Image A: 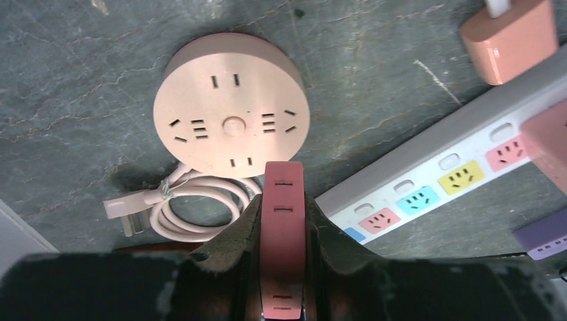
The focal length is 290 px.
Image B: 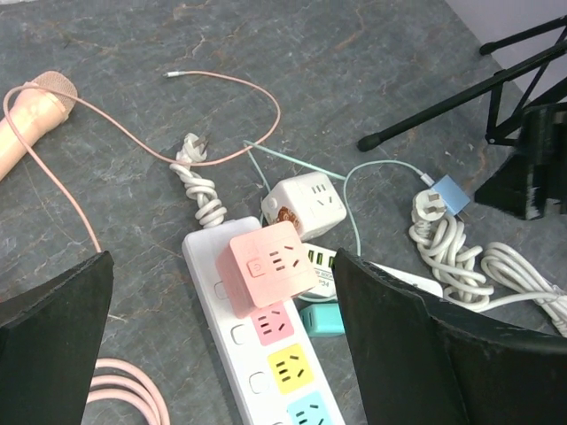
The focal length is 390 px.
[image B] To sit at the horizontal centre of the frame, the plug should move left.
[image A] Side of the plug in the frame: right.
